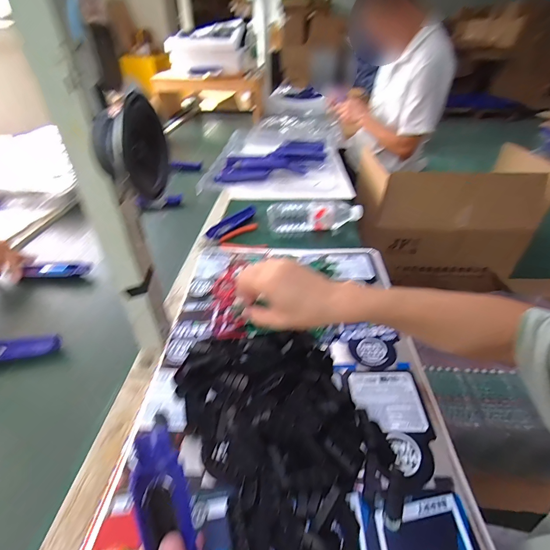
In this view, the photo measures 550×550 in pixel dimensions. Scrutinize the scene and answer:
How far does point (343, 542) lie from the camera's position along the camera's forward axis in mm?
290

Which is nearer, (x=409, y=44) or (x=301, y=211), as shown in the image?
(x=301, y=211)

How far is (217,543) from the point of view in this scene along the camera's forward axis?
293mm

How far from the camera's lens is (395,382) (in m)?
0.424

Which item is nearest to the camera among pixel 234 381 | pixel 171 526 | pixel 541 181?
pixel 171 526

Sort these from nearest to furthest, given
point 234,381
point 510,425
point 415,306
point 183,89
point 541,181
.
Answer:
point 415,306 < point 234,381 < point 510,425 < point 541,181 < point 183,89

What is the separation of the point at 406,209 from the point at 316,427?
93.6cm

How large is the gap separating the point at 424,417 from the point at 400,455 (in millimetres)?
59

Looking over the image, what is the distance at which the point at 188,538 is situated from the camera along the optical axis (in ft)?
0.782

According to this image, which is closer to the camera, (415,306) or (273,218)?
(415,306)

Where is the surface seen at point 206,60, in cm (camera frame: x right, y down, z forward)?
(-36.8, -115.0, 168.0)

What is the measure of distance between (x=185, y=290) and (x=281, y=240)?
27.7cm

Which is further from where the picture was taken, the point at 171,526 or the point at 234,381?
the point at 234,381

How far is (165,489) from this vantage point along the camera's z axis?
247 millimetres

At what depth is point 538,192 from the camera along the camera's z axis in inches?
41.08

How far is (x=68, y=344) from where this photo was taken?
0.522 meters

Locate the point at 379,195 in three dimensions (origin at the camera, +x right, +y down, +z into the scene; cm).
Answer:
(34.9, -26.4, 104.6)

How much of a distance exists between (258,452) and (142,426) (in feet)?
0.502

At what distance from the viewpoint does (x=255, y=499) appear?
0.990ft

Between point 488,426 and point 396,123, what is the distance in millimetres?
1119

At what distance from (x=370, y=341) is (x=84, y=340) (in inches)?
18.62

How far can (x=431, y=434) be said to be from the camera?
371mm

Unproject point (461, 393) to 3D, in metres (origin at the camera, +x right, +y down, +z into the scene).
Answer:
(0.422, 0.267, 0.709)
